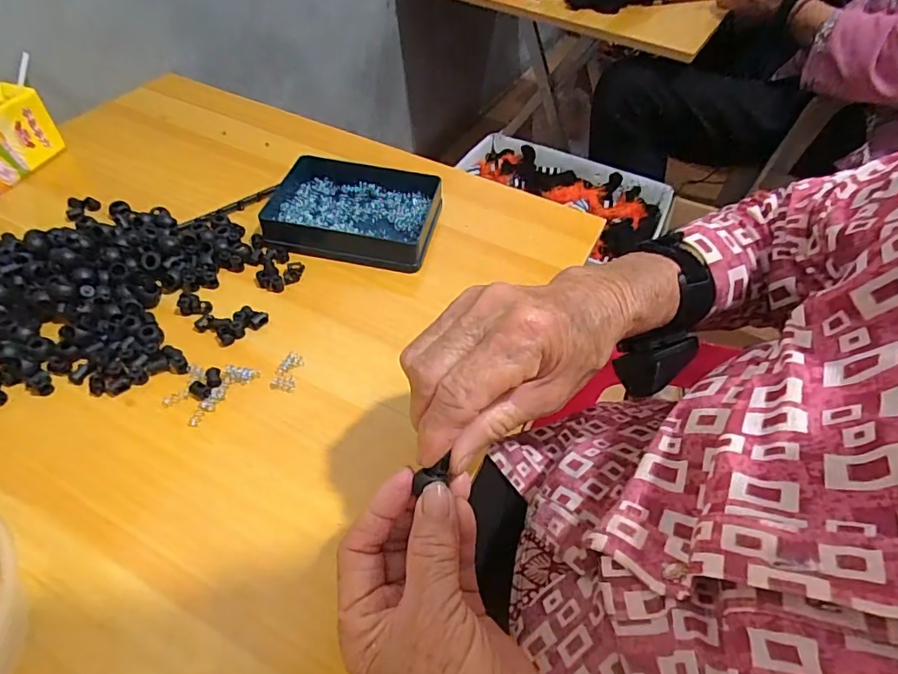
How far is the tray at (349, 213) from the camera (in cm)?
47.8
